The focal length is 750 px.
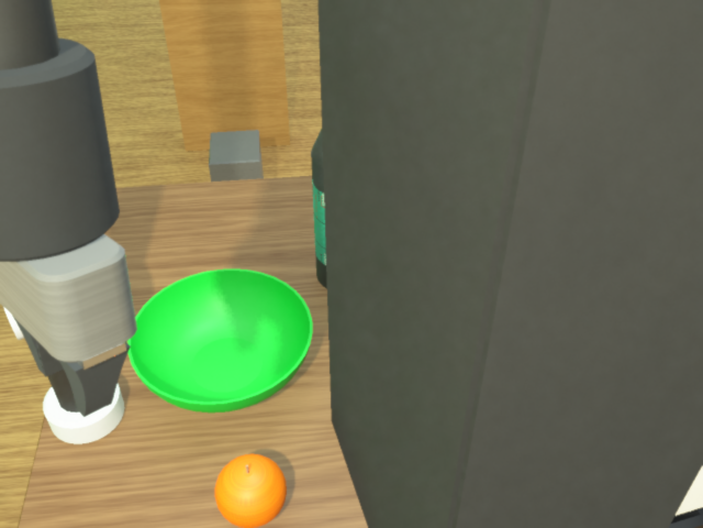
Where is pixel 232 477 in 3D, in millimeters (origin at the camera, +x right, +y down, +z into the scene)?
(-108, 194, 681)

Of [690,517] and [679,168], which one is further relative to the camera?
[690,517]

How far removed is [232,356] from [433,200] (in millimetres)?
554

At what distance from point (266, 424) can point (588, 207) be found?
57.0cm

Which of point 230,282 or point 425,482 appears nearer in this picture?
point 425,482

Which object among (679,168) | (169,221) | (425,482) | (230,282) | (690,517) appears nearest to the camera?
(679,168)

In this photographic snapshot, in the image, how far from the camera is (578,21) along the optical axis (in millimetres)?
235

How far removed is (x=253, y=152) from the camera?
2.065 meters

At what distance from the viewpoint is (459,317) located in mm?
350

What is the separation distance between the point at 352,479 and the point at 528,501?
12.83 inches

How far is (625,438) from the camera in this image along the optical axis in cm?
42.7

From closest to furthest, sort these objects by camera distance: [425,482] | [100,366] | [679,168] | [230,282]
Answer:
1. [679,168]
2. [100,366]
3. [425,482]
4. [230,282]

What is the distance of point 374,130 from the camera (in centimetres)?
42.6

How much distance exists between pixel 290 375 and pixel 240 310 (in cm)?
15.3

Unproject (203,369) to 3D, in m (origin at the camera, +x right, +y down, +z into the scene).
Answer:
(-0.167, 0.119, 0.848)

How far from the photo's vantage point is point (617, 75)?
25.4 centimetres

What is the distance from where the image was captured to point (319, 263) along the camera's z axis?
93.5 cm

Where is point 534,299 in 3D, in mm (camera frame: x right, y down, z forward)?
(78, 15, 320)

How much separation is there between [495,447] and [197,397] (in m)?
0.491

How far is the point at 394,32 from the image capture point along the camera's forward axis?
0.359m

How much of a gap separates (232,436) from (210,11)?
1.894m

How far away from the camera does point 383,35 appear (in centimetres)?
37.6
